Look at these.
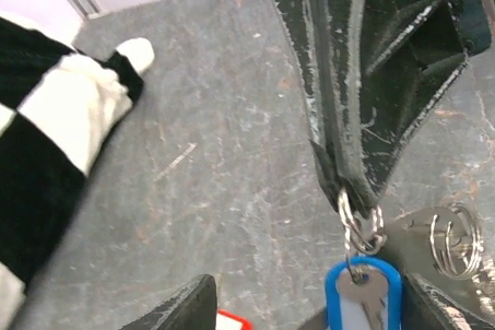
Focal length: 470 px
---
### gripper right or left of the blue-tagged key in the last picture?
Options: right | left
left

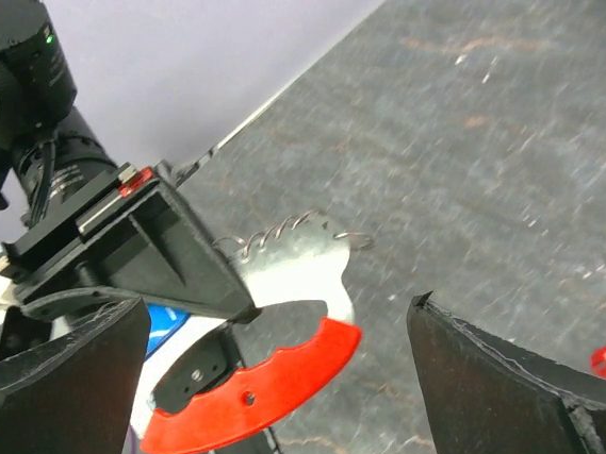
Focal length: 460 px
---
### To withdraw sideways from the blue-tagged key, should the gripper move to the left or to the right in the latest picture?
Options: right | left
right

